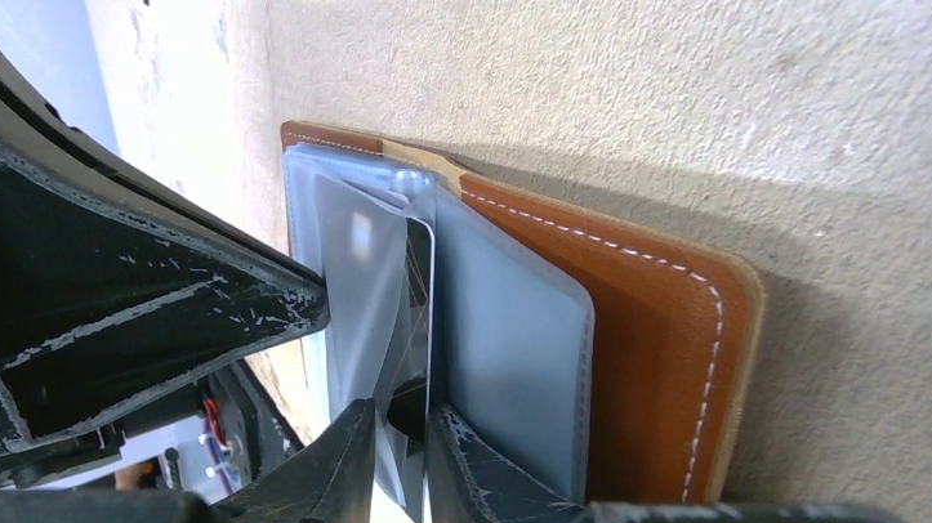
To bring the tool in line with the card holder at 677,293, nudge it right.
